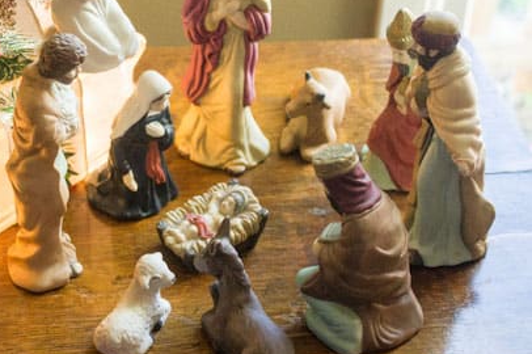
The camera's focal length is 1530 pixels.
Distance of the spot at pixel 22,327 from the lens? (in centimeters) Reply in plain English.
The distance between the lens and the spot at pixel 22,327 is 94.7 centimeters.

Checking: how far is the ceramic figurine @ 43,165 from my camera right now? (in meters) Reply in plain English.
The camera sees the ceramic figurine @ 43,165 at a depth of 0.937 meters.

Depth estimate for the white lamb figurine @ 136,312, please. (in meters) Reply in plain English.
Seen from the camera, the white lamb figurine @ 136,312 lies at a depth of 0.923 meters.

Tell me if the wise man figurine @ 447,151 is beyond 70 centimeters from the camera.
yes

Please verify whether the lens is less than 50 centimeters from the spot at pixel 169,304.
no

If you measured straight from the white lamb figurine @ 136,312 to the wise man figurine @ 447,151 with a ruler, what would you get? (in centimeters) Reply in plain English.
The estimated distance from the wise man figurine @ 447,151 to the white lamb figurine @ 136,312 is 22.1 centimeters.

